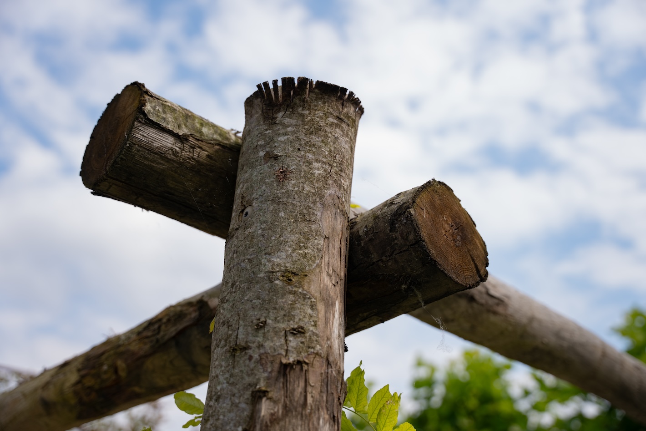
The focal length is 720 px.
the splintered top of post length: 115mm
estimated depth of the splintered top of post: 771mm
